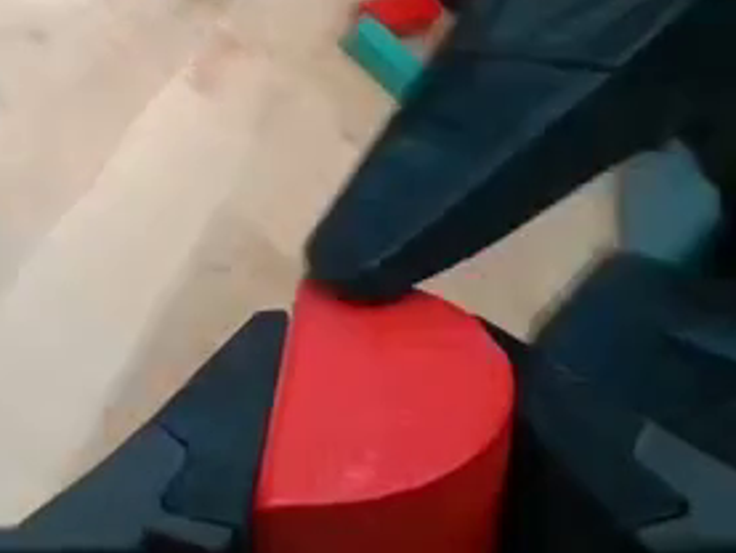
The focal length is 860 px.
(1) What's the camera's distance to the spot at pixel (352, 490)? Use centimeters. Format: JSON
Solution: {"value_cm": 7.0}
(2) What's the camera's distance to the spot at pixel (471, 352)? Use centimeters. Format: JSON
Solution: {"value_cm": 9.2}
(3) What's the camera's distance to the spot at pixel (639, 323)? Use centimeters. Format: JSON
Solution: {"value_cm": 14.9}
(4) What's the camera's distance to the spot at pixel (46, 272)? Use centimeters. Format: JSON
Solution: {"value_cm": 27.7}
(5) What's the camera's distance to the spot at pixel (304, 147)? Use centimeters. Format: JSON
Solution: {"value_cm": 39.7}
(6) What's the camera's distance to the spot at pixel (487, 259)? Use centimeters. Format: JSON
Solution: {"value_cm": 44.4}
